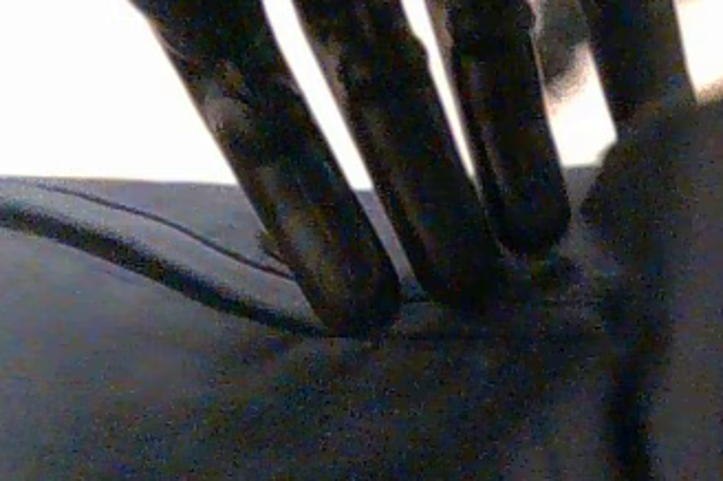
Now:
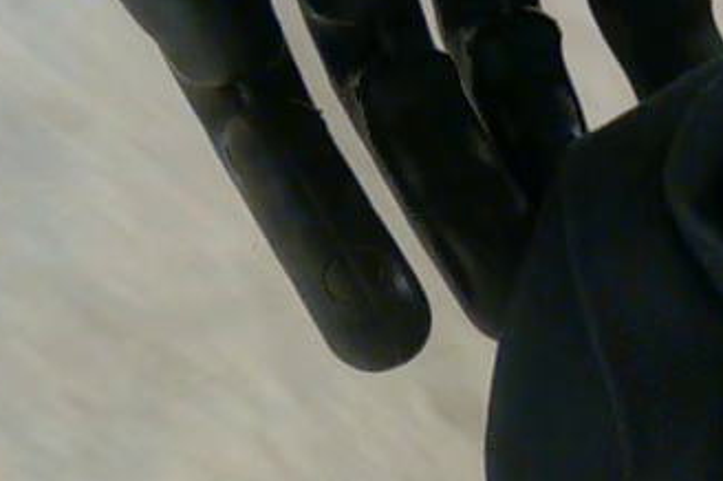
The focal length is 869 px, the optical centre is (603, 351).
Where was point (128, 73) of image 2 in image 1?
out of view
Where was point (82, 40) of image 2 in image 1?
out of view
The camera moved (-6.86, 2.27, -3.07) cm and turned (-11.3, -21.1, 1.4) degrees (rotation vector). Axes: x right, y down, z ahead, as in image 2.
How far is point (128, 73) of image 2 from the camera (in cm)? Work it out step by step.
Match in image 1: out of view, so can't triangulate
Depth by eye ≈ 58.3 cm
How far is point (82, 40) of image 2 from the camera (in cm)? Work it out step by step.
Match in image 1: out of view, so can't triangulate
Depth by eye ≈ 57.0 cm
